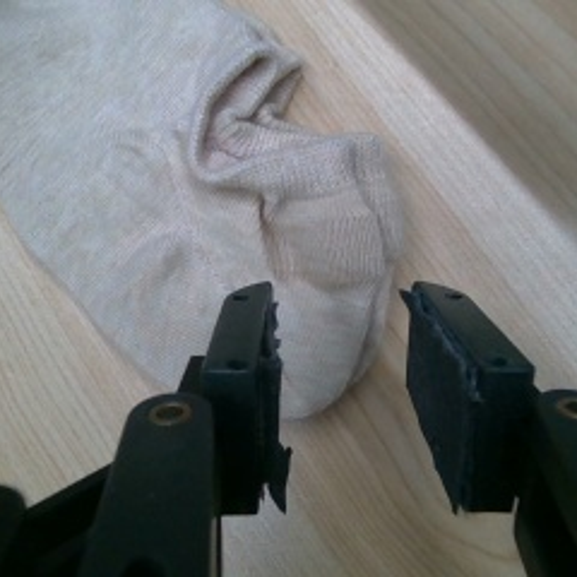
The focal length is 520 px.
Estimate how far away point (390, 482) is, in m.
0.129
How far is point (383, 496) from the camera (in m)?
0.129
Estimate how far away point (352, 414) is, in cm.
13.3
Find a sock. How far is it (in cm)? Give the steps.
Location: (126, 181)
Opposite edges: (41, 264), (285, 46)
Size in pixels = sqrt((285 - 41)^2 + (264 - 46)^2) = 327 px
Actual size: about 9.3 cm
Distance = focal length * actual size / size in pixels = 520 * 9.3 / 327 = 14.8 cm
